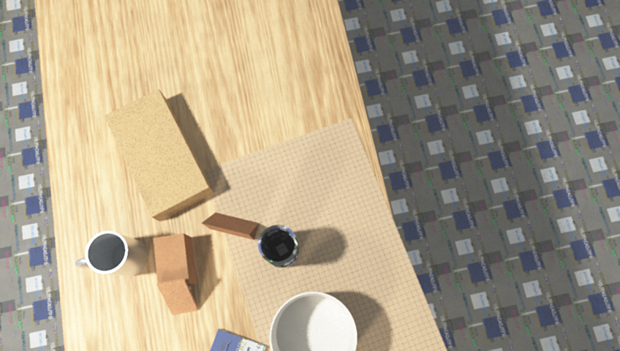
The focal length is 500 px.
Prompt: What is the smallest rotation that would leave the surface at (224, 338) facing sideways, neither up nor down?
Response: roughly 90°

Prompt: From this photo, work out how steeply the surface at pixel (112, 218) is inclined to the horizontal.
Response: roughly 0°

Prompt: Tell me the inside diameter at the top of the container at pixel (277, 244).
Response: roughly 58 mm

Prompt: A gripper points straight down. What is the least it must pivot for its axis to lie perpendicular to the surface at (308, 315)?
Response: roughly 0°

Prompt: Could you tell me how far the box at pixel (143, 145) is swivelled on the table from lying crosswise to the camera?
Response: roughly 61°

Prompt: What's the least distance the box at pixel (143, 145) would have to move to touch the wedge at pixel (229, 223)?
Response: roughly 35 mm

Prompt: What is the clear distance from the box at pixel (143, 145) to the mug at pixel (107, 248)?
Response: roughly 50 mm

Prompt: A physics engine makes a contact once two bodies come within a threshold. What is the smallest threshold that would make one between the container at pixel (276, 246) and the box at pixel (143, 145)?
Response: roughly 140 mm

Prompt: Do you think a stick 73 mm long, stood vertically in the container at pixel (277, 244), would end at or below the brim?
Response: yes

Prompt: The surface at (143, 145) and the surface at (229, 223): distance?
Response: roughly 222 mm

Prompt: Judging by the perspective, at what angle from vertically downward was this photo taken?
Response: roughly 14°

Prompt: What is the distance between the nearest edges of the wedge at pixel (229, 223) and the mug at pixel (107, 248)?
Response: roughly 123 mm

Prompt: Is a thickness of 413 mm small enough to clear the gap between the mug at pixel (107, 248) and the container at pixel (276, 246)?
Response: no

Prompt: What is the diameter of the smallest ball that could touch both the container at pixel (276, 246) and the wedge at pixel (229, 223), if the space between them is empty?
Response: roughly 24 mm

